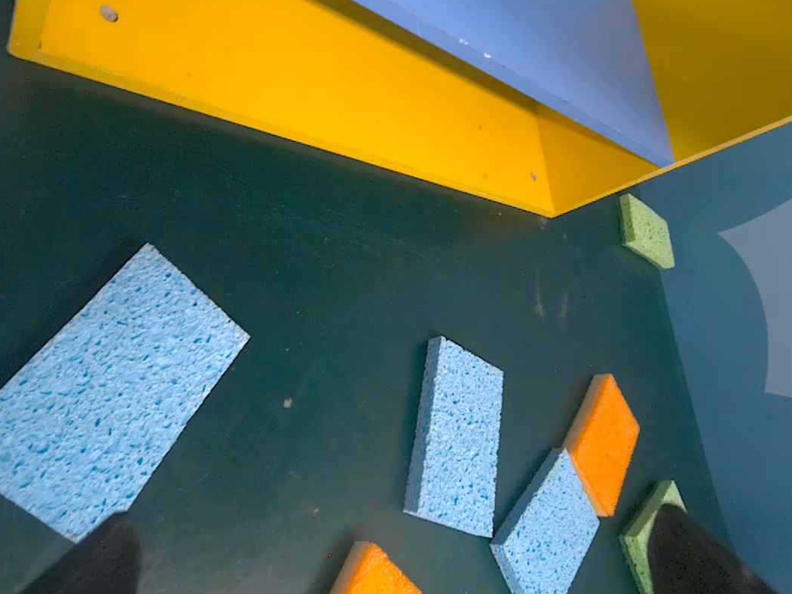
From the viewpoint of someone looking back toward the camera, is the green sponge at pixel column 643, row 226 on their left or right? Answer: left
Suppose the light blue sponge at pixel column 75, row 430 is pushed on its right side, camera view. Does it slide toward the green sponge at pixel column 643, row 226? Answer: no
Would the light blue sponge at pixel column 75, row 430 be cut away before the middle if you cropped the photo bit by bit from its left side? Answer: yes
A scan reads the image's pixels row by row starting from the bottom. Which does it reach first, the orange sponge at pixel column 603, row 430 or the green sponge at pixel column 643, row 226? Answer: the orange sponge
